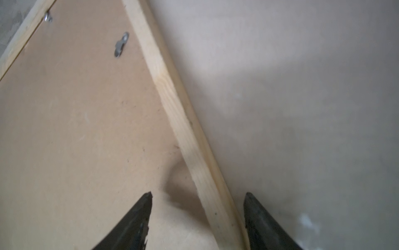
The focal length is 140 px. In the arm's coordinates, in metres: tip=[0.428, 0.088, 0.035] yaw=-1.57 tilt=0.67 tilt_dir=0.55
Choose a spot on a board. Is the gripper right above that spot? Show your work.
Board: at (75, 130)
Where the gripper would land: (203, 195)
Offset right in the picture ≈ -0.148 m
Offset up in the picture ≈ 0.050 m
Picture right, in the arm's axes = (cos(yaw), sin(yaw)) = (cos(-1.57), sin(-1.57)) = (0.001, -1.000)
Picture up, in the arm's axes = (-sin(yaw), cos(yaw)) = (1.000, 0.001)
Move = offset right * picture right + offset up * picture up = -0.148 * (0.001, -1.000) + 0.050 * (1.000, 0.001) = (0.050, 0.148) m
Target = tip + move = (0.428, 0.088) + (0.050, 0.148) = (0.478, 0.236) m
Length of the move = sqrt(0.050^2 + 0.148^2) = 0.156 m
Lined up (within 0.02 m)? 0.156 >= 0.02, so no
